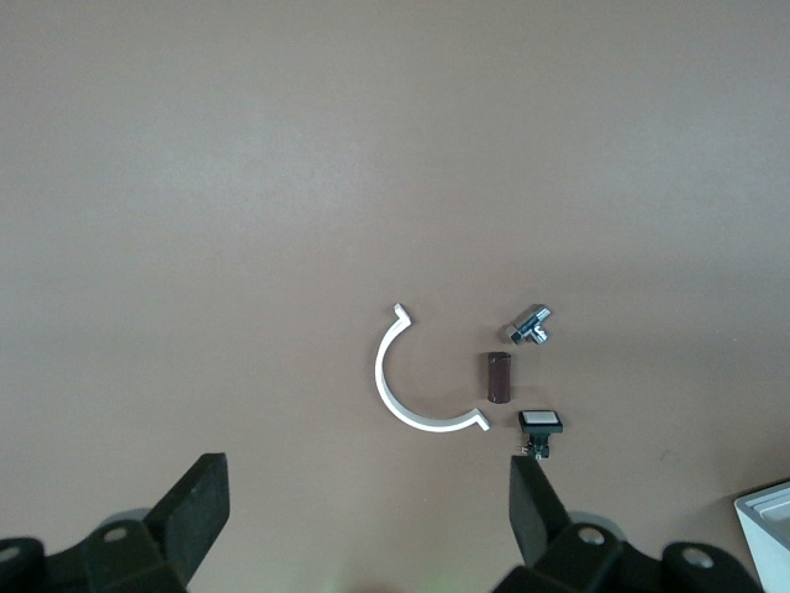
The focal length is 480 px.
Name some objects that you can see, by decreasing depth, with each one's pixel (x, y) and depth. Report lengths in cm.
1. white curved plastic part: [474, 416], 61.9 cm
2. dark brown cylinder: [499, 363], 60.1 cm

